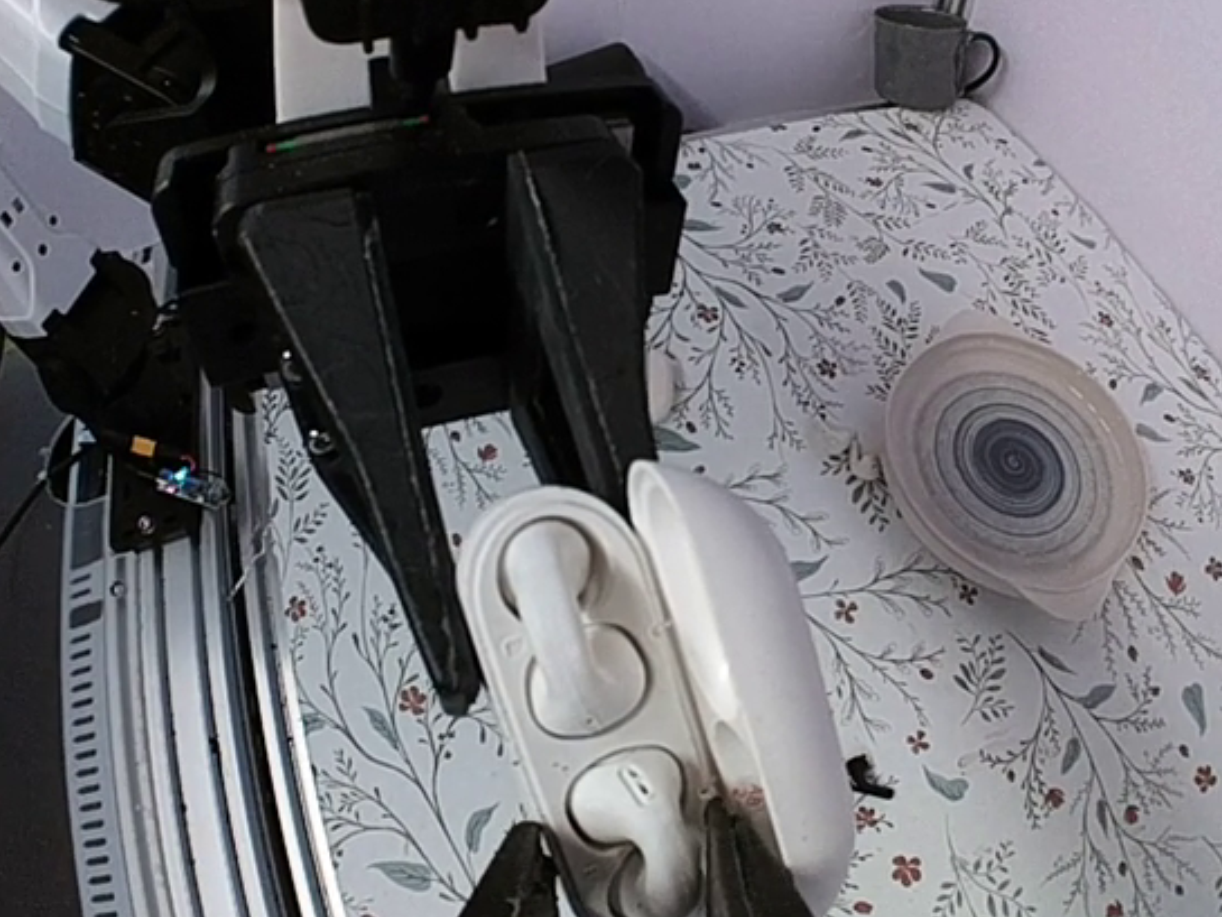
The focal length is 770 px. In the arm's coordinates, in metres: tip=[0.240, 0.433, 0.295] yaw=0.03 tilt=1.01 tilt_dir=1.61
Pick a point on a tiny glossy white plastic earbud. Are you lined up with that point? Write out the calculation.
Tiny glossy white plastic earbud: pixel (624, 799)
Going straight down, the gripper lands at: (629, 848)
Error right in the image ≈ 0.000 m
Error up in the image ≈ 0.006 m
Image right, in the arm's axes = (cos(yaw), sin(yaw)) = (cos(0.03), sin(0.03)) = (1.000, 0.030)
Image up, in the arm's axes = (-sin(yaw), cos(yaw)) = (-0.030, 1.000)
Move = error right × image right + error up × image up = 0.000 × (1.000, 0.030) + 0.006 × (-0.030, 1.000) = (0.000, 0.006) m
Goal = tip + move = (0.240, 0.433) + (0.000, 0.006) = (0.240, 0.439) m
Length of the move = √(0.000² + 0.006²) = 0.006 m
Lined up (within 0.02 m)? 0.006 < 0.02, so yes
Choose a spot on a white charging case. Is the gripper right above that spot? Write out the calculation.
White charging case: pixel (693, 579)
Going straight down, the gripper lands at: (629, 848)
Error right in the image ≈ 0.009 m
Error up in the image ≈ 0.029 m
Image right, in the arm's axes = (cos(yaw), sin(yaw)) = (cos(0.03), sin(0.03)) = (1.000, 0.030)
Image up, in the arm's axes = (-sin(yaw), cos(yaw)) = (-0.030, 1.000)
Move = error right × image right + error up × image up = 0.009 × (1.000, 0.030) + 0.029 × (-0.030, 1.000) = (0.008, 0.029) m
Goal = tip + move = (0.240, 0.433) + (0.008, 0.029) = (0.248, 0.462) m
Length of the move = √(0.008² + 0.029²) = 0.030 m
Lined up (within 0.02 m)? 0.030 ≥ 0.02, so no
